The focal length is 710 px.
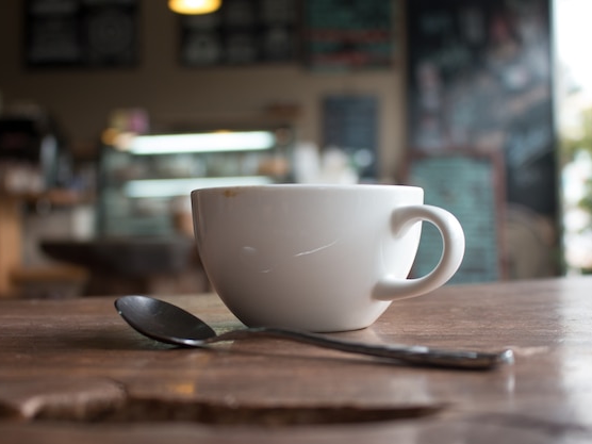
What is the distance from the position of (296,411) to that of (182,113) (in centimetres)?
461

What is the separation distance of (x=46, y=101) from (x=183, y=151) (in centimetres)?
141

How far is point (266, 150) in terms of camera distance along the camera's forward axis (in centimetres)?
413

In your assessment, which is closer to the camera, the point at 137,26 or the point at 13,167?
the point at 13,167

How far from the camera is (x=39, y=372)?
36cm

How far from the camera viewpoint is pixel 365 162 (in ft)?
15.5

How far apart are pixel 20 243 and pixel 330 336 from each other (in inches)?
147

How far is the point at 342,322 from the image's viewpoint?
49cm

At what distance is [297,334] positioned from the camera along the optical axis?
40cm

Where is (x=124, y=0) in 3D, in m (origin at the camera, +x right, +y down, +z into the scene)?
(-1.19, -1.53, 4.86)

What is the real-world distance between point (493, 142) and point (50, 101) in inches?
119

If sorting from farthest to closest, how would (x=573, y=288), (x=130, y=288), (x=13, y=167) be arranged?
1. (x=13, y=167)
2. (x=130, y=288)
3. (x=573, y=288)

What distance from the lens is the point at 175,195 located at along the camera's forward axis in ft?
13.4

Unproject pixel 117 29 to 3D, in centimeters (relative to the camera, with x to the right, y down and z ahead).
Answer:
(-123, -133, 486)

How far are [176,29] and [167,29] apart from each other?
0.06 metres

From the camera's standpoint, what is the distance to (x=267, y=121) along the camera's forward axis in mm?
4224

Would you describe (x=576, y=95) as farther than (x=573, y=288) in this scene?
Yes

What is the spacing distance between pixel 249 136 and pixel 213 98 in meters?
0.77

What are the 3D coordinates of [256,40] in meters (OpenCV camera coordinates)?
(-0.27, -1.23, 4.78)

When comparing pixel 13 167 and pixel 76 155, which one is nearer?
pixel 13 167

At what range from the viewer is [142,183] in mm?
4011

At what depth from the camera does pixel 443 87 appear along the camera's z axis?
471 cm

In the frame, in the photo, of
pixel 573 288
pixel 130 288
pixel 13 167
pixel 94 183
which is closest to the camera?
pixel 573 288
